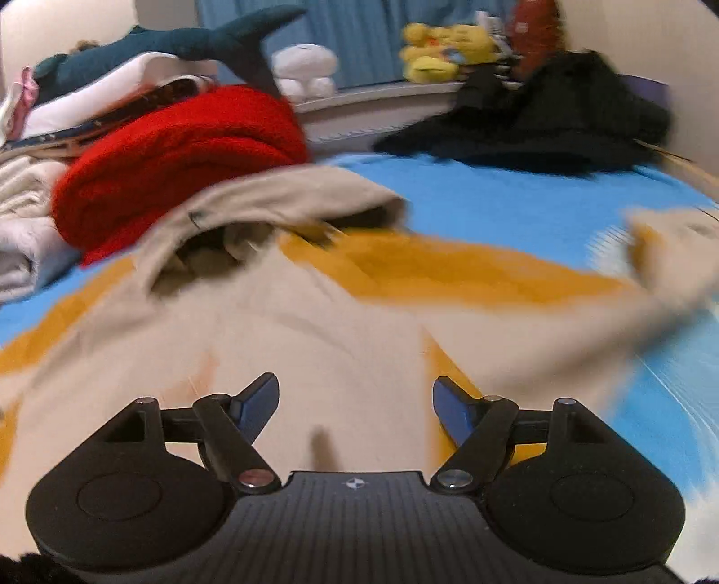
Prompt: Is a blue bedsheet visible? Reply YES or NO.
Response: YES

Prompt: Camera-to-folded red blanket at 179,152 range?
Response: 0.47 m

